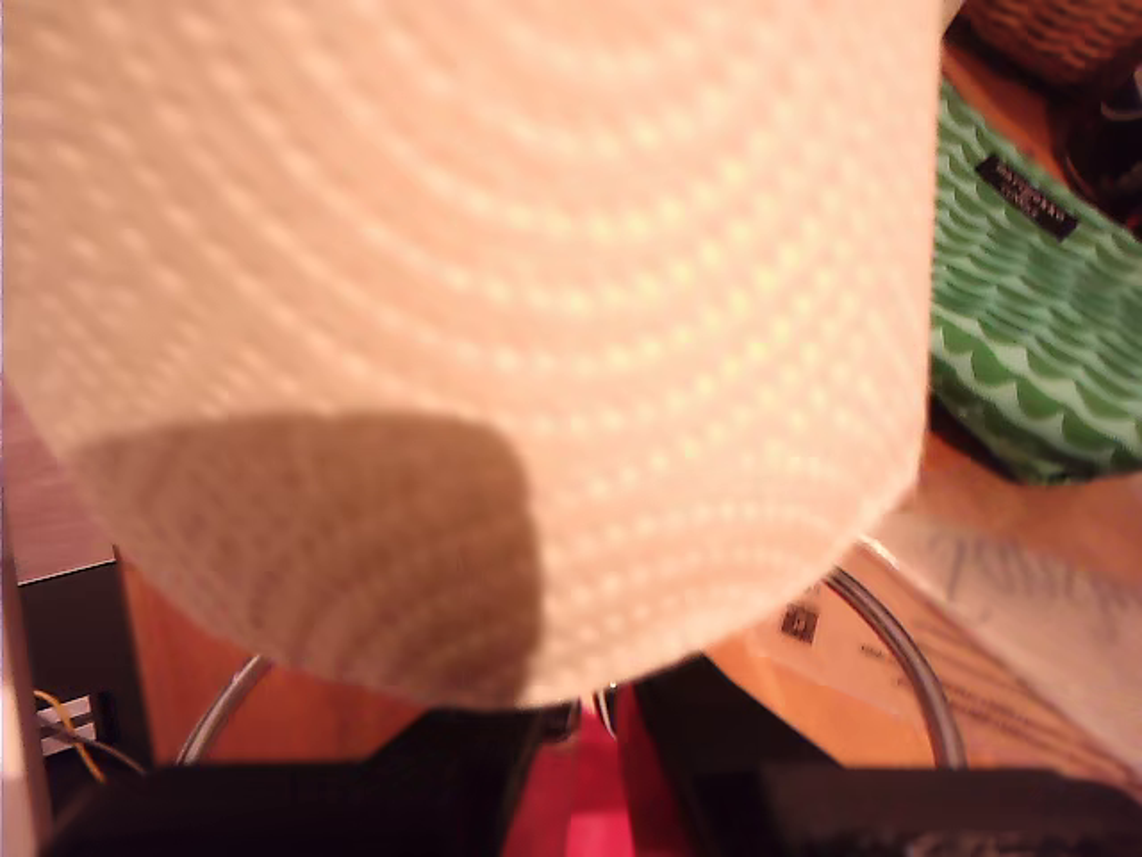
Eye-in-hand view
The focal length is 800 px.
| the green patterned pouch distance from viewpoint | 321 mm |
